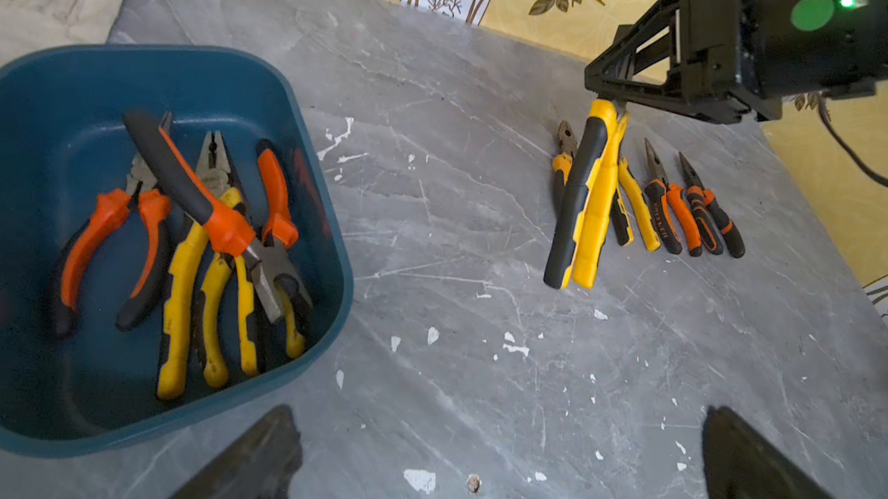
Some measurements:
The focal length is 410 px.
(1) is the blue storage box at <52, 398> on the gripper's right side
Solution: no
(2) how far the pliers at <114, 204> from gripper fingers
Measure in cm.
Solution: roughly 30.3 cm
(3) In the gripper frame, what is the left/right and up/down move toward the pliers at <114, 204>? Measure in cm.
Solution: left: 24.6 cm; down: 3.8 cm
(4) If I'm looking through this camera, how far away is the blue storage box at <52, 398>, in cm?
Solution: roughly 21.9 cm
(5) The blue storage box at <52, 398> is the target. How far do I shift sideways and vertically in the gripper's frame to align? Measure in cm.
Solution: left: 23.4 cm; down: 10.1 cm
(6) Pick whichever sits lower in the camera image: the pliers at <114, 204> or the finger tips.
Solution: the finger tips
